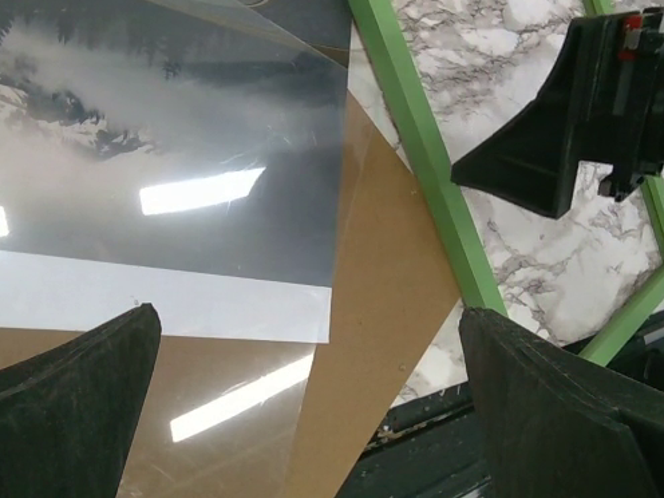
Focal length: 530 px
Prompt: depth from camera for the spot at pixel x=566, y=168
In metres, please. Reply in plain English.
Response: The spot at pixel x=566, y=168 is at a depth of 0.271 metres.

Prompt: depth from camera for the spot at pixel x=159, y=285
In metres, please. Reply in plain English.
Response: Measured from the camera, the spot at pixel x=159, y=285 is 0.299 metres away.

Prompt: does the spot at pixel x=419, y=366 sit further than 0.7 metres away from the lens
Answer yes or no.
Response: no

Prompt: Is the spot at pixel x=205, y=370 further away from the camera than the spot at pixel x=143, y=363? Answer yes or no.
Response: yes

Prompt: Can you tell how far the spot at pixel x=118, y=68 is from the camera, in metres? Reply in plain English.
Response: The spot at pixel x=118, y=68 lies at roughly 0.295 metres from the camera.

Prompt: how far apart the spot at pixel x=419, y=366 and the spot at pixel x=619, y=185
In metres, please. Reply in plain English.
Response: From the spot at pixel x=419, y=366 to the spot at pixel x=619, y=185 it is 0.194 metres.

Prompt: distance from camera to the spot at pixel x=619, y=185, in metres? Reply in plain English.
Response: The depth at the spot at pixel x=619, y=185 is 0.285 metres.

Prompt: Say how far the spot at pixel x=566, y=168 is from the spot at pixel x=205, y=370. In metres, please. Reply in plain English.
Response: The spot at pixel x=566, y=168 and the spot at pixel x=205, y=370 sit about 0.230 metres from each other.

